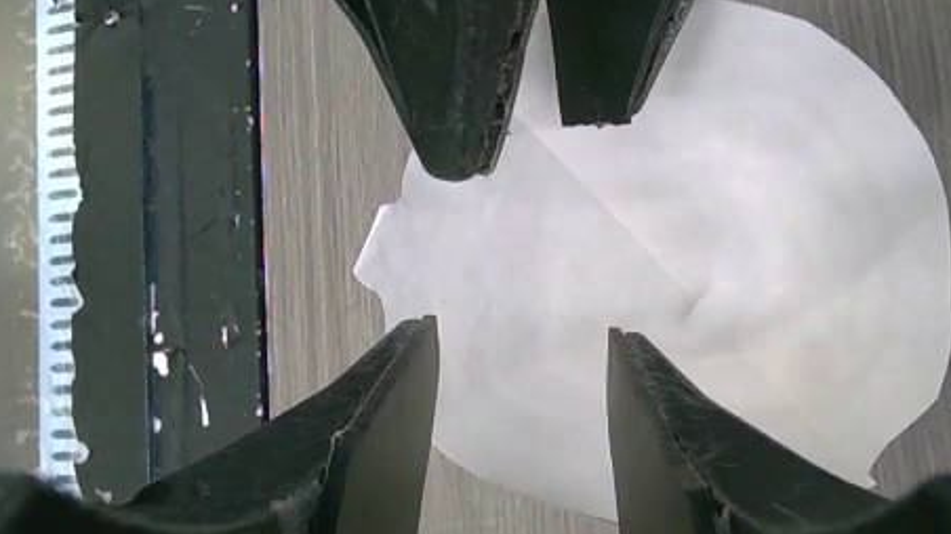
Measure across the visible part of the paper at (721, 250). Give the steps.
Real size ≈ 10.7 cm
Edge pixels: (380, 293), (948, 222)
Size in pixels = √((948 − 380)² + (293 − 222)²) = 572 px
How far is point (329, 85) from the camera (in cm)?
38.6
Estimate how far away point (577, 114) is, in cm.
16.9
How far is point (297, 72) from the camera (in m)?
0.39
